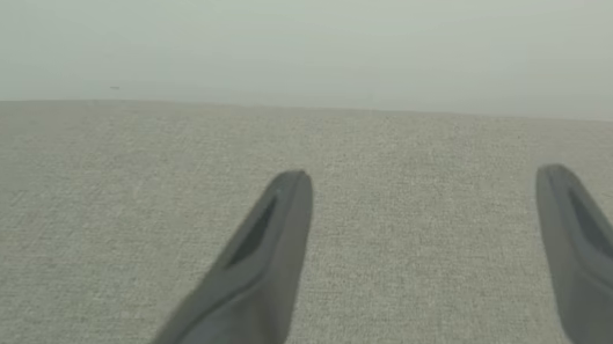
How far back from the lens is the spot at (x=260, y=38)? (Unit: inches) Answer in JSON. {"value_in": 24.2}
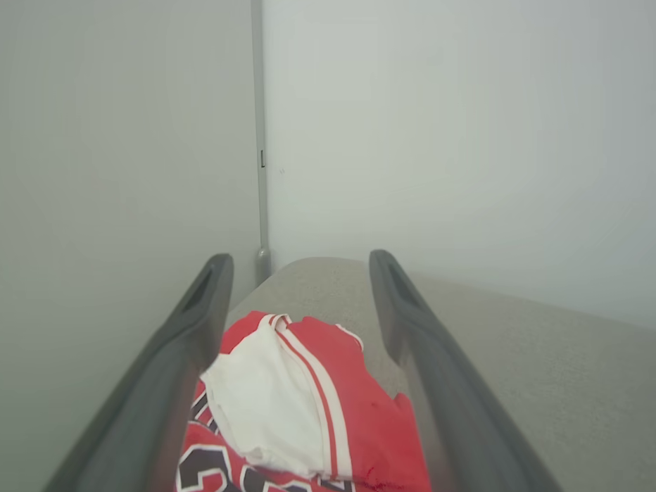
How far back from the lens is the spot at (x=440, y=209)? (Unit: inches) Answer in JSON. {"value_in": 25.1}
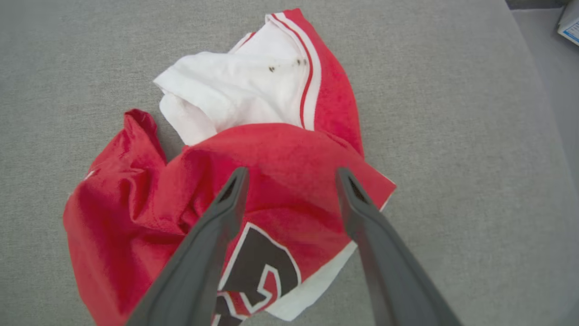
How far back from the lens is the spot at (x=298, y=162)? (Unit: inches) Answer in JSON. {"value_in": 4.9}
